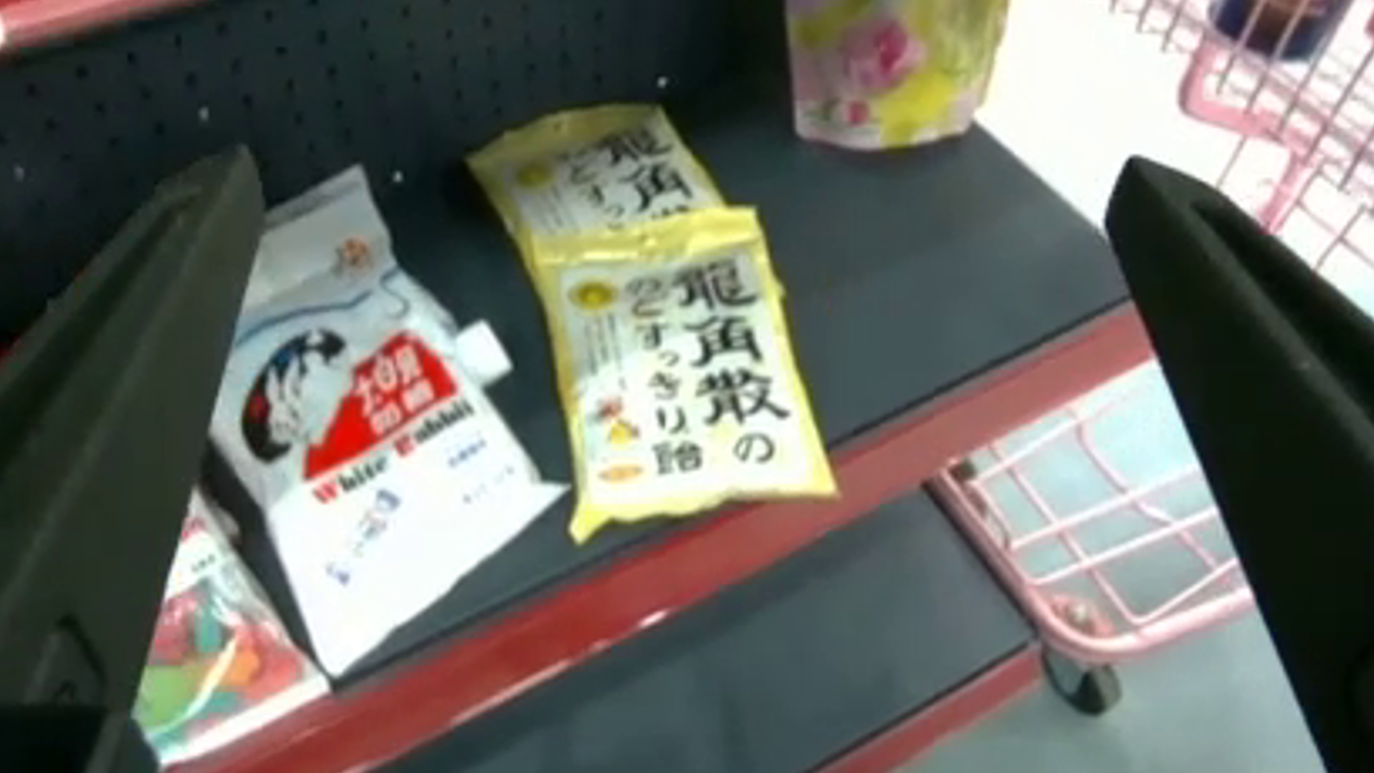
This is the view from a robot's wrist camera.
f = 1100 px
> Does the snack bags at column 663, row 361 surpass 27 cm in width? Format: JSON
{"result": false}
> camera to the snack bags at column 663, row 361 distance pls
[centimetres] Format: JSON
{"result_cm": 58.9}
